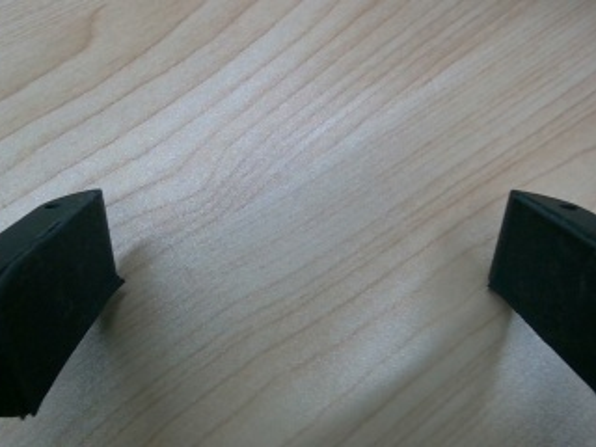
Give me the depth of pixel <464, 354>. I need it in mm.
94

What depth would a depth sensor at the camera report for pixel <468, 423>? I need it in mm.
88

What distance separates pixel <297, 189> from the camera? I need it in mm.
107

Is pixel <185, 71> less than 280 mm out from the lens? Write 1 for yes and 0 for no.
1

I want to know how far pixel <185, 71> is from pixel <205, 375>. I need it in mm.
86

